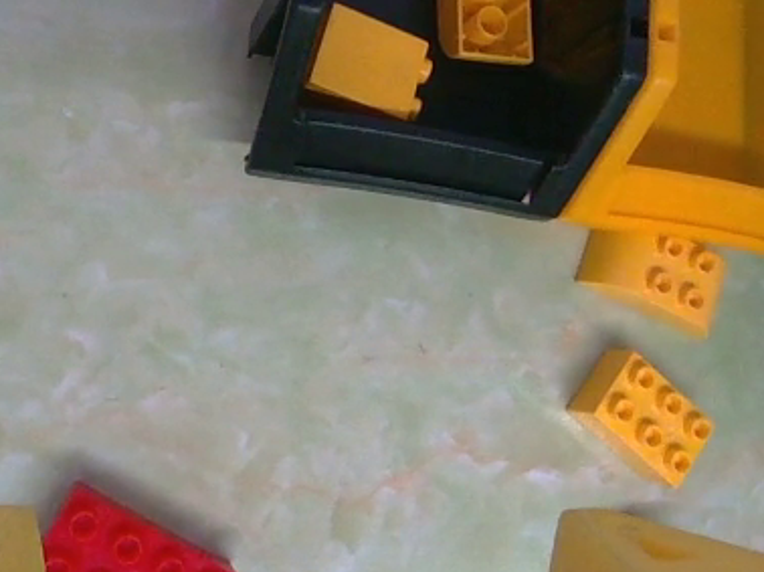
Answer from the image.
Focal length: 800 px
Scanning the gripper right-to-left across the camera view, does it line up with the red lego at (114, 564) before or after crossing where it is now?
After
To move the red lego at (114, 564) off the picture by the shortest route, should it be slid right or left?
Left
